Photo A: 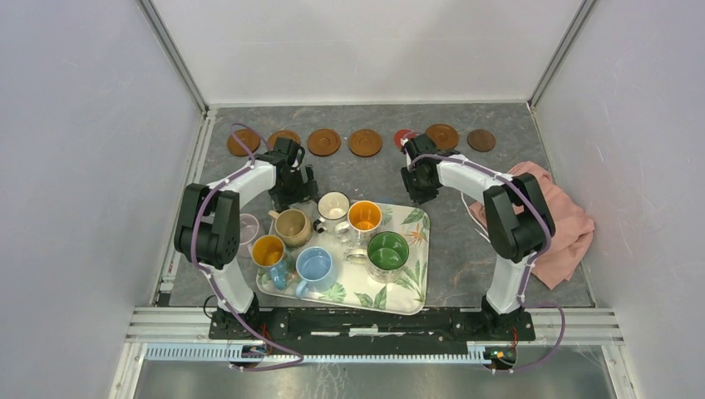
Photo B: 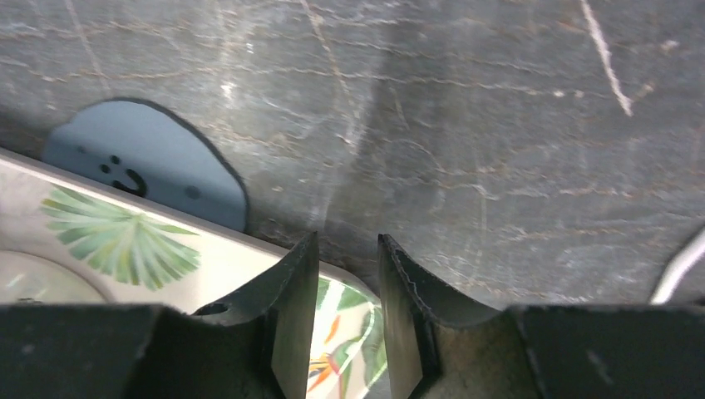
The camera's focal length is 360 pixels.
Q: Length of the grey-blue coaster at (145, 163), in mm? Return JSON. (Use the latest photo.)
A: {"result_mm": 74}
